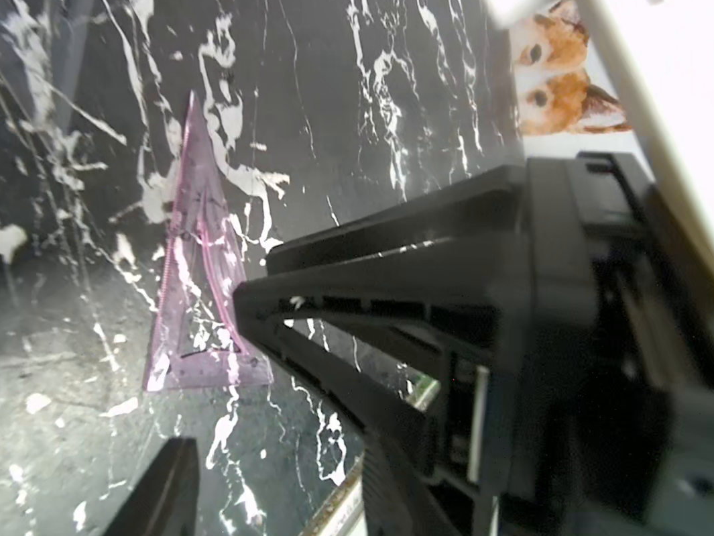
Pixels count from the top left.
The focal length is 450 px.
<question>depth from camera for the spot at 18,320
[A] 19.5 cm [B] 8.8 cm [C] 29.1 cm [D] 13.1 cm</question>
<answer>[D]</answer>
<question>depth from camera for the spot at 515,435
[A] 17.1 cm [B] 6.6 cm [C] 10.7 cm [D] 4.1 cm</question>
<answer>[C]</answer>
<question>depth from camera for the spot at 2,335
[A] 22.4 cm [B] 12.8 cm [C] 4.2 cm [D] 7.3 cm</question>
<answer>[B]</answer>
